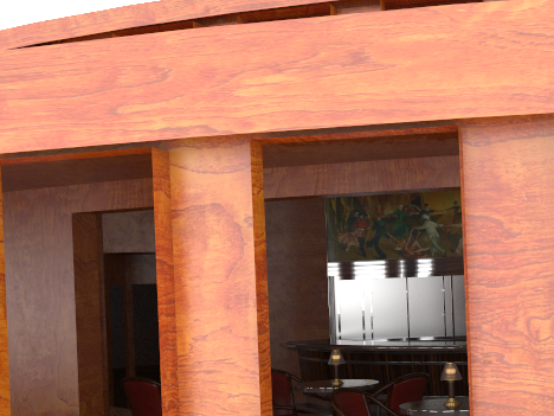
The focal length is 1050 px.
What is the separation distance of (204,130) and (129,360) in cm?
1260

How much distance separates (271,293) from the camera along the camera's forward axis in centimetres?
1583

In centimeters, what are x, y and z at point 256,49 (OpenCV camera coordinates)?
(-8, -62, 422)

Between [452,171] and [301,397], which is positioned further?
[301,397]

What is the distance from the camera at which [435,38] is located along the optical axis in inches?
158

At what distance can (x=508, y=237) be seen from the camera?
412cm

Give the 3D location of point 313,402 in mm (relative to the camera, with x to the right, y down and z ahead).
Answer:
(530, 2869, 15382)

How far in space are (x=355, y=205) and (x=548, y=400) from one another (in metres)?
12.1

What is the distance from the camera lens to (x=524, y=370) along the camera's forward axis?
4.07 metres

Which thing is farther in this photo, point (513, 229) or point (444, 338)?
point (444, 338)

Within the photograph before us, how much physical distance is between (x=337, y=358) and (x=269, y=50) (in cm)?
399

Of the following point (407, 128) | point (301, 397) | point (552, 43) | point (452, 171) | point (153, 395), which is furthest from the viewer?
point (301, 397)

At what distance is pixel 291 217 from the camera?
15928 mm

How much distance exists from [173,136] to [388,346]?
964 centimetres

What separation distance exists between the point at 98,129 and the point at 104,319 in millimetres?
4261

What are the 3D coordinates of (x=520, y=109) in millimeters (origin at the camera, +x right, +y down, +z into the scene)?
(917, -371, 3932)

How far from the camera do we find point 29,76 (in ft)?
15.0

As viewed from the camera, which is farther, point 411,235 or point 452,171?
point 411,235

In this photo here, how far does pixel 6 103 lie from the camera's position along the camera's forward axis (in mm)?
4592

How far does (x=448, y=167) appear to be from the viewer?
665 centimetres

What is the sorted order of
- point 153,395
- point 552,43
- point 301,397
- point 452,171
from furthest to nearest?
point 301,397 → point 153,395 → point 452,171 → point 552,43

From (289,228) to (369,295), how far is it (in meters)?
1.66

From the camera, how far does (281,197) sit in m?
7.00
